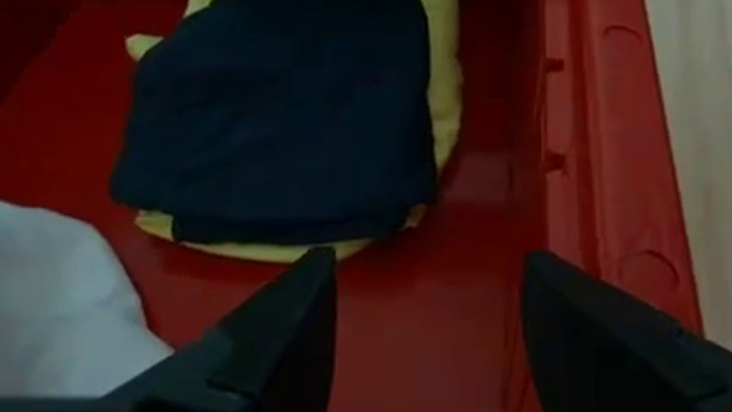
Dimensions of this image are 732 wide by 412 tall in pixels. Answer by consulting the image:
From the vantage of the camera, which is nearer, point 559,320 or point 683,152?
point 559,320

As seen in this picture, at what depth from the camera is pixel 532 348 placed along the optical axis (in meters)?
0.100

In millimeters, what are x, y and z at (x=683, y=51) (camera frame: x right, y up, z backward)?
(198, 96, -367)

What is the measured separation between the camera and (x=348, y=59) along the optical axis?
25.8cm

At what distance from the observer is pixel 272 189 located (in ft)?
0.815

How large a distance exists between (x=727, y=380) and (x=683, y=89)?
0.337 meters

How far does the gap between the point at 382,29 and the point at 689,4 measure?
24.8cm

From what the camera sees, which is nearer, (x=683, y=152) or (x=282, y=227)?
(x=282, y=227)

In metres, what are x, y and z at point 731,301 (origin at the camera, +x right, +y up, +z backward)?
(0.167, -0.044, -0.275)

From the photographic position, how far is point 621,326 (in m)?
0.075

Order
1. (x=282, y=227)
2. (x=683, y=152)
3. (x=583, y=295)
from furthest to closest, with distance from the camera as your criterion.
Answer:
(x=683, y=152) → (x=282, y=227) → (x=583, y=295)

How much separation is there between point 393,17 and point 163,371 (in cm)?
22.5

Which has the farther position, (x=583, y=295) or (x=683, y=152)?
(x=683, y=152)

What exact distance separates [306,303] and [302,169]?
0.170 m

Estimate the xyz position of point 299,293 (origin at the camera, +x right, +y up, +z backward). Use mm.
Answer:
(-9, -12, -85)

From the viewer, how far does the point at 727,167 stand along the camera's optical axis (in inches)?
12.32

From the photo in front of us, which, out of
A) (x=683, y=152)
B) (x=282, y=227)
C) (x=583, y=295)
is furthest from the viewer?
(x=683, y=152)

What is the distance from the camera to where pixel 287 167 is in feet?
0.819

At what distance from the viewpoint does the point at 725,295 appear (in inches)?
10.91

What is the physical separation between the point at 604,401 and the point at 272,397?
41 millimetres

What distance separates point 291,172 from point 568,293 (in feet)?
0.574

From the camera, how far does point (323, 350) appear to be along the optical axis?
0.294 feet

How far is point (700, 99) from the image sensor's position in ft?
1.124
